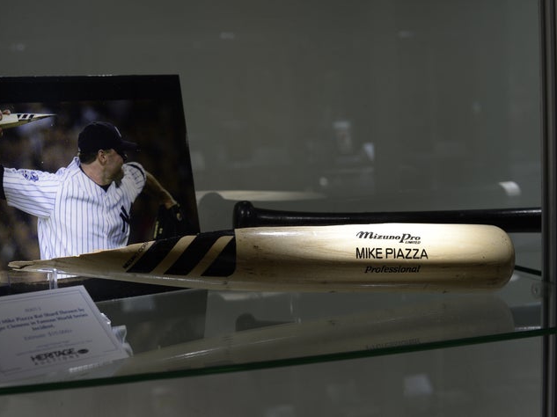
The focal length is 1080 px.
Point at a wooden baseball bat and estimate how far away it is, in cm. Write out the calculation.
Location: (308, 259)
Endpoints: (12, 266), (512, 255)
Size in the image = √((512 - 12)² + (266 - 255)²) = 500 px
True size ≈ 47.1 cm
Distance from the camera = focal length · true size / size in the image = 1080 · 47.1 / 500 = 101.7 cm
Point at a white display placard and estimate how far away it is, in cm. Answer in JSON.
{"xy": [33, 332], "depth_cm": 92.5}
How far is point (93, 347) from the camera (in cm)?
93.3
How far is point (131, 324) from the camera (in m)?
1.042
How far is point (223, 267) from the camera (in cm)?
100.9
